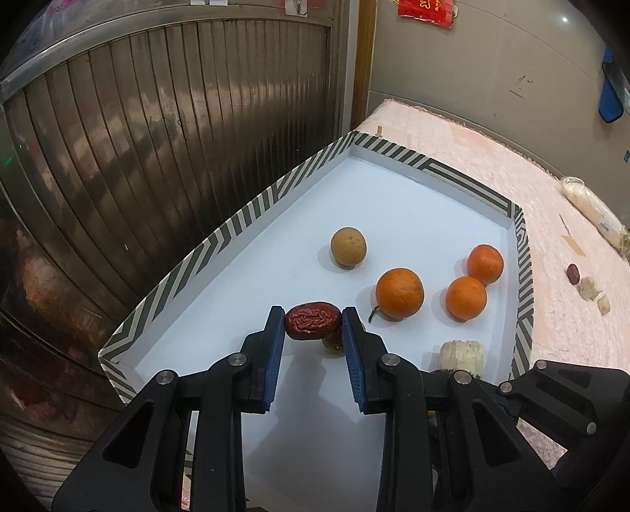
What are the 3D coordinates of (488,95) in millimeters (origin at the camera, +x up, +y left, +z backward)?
(480, -522, -449)

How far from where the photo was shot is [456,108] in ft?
1.762

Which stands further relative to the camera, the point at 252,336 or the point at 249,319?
the point at 249,319

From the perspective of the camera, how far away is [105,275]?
18.4 centimetres

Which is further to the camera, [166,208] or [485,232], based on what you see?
[166,208]

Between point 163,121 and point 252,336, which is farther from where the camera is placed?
point 163,121

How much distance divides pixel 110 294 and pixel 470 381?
30.3cm

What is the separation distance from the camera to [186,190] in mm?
267

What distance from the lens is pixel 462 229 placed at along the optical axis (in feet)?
0.691

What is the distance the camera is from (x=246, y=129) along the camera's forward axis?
0.323 m

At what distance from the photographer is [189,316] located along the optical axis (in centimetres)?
14.8

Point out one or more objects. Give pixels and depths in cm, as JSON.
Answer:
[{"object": "white tray", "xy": [221, 240], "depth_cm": 15.7}, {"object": "ribbed metal shutter", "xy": [158, 138], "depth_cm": 19.4}, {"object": "pink cloth", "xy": [492, 158], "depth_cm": 35.1}, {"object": "wrinkled red date", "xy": [312, 320], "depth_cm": 11.2}]

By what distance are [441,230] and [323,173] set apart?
0.132 m

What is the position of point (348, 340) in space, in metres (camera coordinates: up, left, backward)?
(-0.035, -0.016, -0.097)

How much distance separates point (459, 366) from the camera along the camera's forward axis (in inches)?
4.25

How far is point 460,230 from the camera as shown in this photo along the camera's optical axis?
210 mm

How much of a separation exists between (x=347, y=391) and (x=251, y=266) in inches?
4.29

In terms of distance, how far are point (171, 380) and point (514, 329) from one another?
212 millimetres
